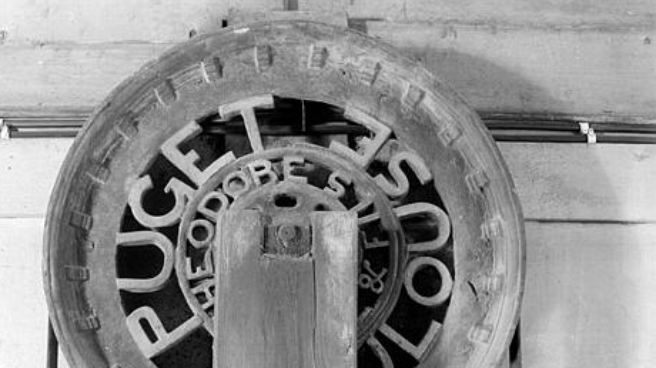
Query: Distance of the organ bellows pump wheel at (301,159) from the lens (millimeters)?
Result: Roughly 1328 millimeters.
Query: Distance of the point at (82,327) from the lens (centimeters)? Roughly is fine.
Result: Depth: 132 centimeters.
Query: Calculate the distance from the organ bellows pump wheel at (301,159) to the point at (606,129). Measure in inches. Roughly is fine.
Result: Looks like 11 inches.
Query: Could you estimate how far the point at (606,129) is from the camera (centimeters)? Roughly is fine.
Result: 143 centimeters, roughly.
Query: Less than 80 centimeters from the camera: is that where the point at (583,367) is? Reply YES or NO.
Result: NO.
